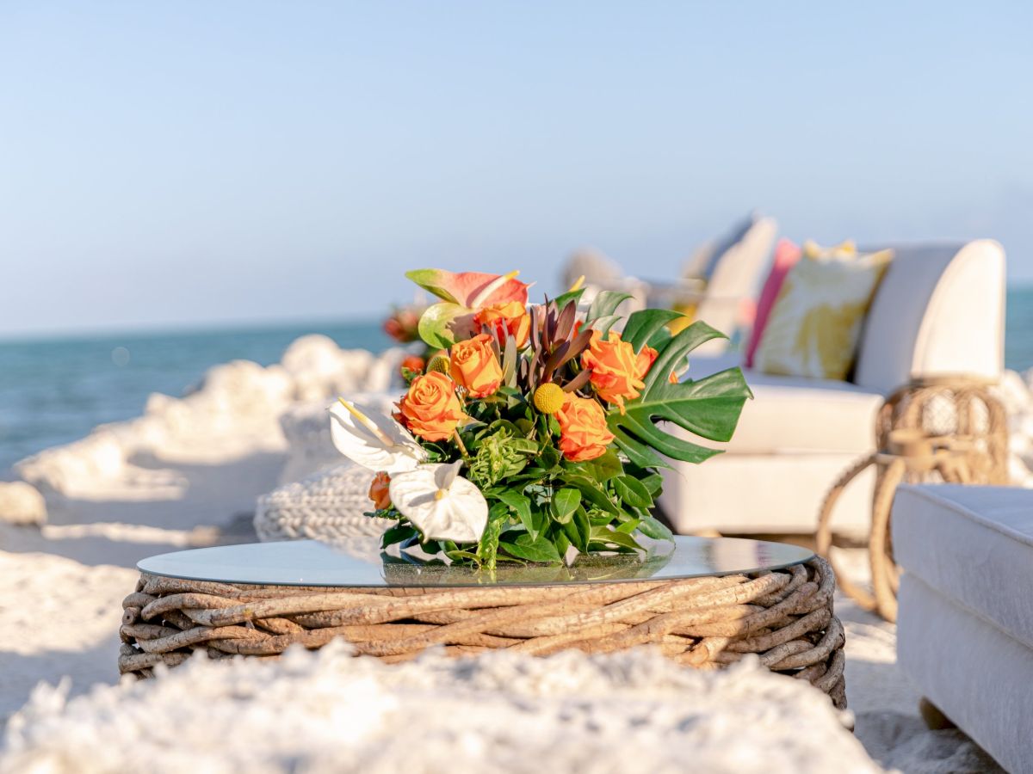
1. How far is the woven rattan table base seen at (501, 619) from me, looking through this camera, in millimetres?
I'd estimate 2017 millimetres.
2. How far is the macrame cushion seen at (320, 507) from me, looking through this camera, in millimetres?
I'd estimate 3020 millimetres.
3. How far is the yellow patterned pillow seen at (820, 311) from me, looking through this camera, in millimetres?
I'd estimate 3967 millimetres.
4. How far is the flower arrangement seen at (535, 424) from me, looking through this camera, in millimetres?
I'd estimate 2150 millimetres.
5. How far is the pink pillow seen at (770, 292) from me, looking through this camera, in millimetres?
I'd estimate 4564 millimetres.
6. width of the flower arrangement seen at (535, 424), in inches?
It measures about 19.5 inches.
